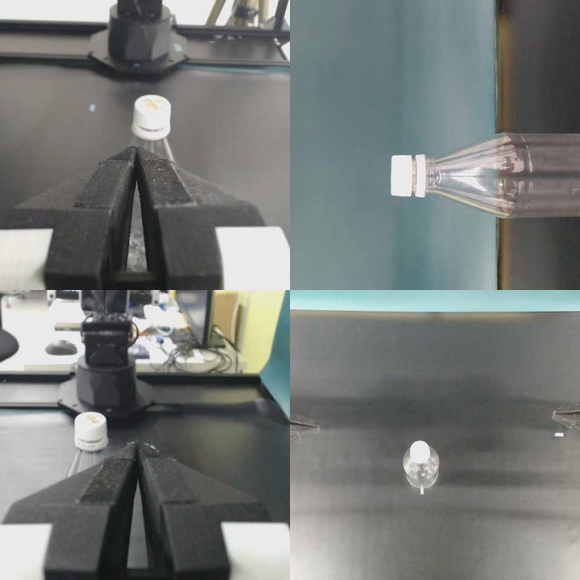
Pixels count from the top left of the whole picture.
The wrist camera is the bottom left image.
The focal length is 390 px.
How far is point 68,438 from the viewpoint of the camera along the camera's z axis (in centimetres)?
72.3

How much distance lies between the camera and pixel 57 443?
0.708 m

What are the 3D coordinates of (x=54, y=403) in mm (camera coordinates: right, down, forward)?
(-188, -66, 816)

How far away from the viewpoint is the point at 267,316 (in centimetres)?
243.2

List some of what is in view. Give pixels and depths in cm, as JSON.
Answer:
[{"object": "cap", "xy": [92, 429], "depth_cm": 37.1}]

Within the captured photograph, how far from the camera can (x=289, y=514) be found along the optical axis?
55.4 centimetres

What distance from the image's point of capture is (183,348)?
1.173 metres

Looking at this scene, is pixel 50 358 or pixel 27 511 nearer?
pixel 27 511

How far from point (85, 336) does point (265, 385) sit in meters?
0.468

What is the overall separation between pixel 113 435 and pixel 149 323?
765 millimetres

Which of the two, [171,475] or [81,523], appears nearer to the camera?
[81,523]

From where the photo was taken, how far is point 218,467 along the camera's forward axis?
65.0cm

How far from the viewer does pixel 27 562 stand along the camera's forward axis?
0.071m

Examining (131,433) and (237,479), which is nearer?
(237,479)

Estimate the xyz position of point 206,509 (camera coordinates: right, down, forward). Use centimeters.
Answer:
(1.3, 1.6, 8.5)

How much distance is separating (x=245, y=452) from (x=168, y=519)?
63.0cm

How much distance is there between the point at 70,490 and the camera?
97 millimetres

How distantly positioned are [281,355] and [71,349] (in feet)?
2.018
